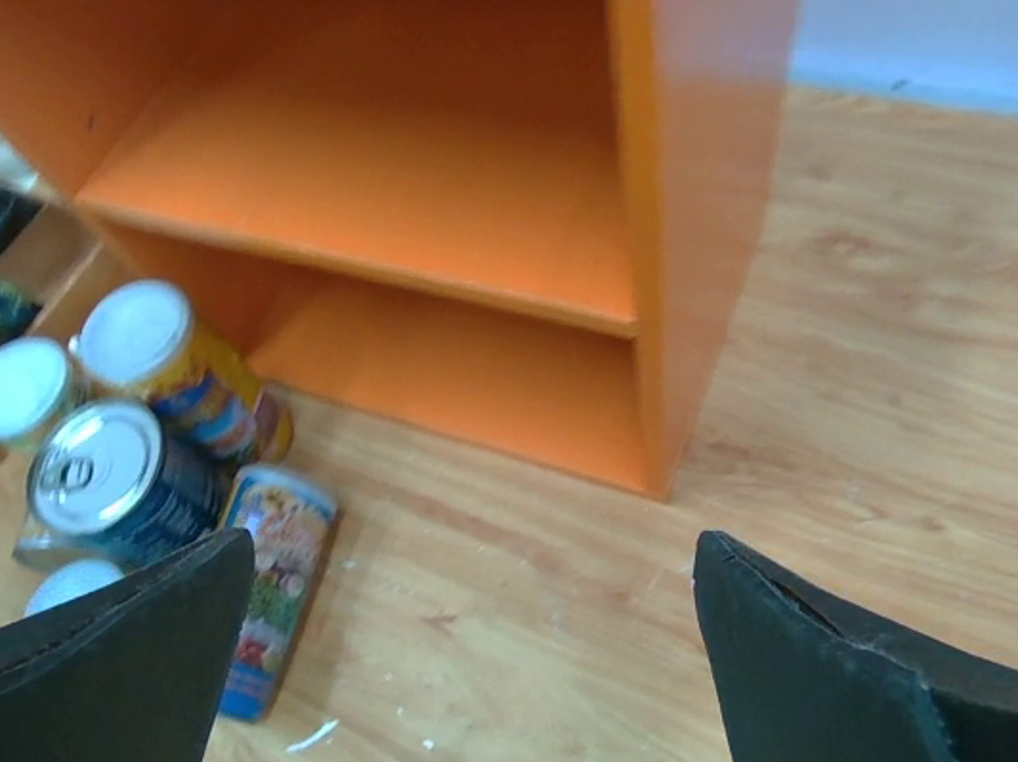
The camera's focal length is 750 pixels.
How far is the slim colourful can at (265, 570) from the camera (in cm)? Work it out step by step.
Actual span ≈ 14.2 cm
Opposite edges: (226, 714), (293, 471)
Span in the image = √((293 − 226)² + (714 − 471)²) = 252 px
Distance from the camera = focal length × actual span ÷ span in the image = 750 × 14.2 ÷ 252 = 42.3 cm
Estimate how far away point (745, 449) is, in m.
0.465
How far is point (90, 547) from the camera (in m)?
0.424
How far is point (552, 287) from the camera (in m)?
0.314
